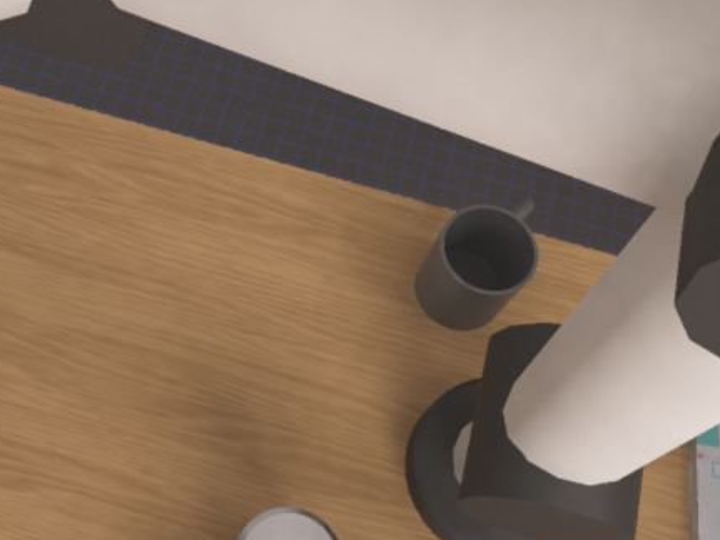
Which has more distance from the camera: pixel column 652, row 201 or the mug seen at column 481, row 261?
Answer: mug seen at column 481, row 261
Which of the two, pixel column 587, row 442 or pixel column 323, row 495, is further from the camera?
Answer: pixel column 323, row 495
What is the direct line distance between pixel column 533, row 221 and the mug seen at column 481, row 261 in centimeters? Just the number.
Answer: 78.3
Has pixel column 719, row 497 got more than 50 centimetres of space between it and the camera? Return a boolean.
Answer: True
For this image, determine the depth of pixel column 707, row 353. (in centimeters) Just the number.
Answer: 31.8
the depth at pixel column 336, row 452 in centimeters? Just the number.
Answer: 64.9
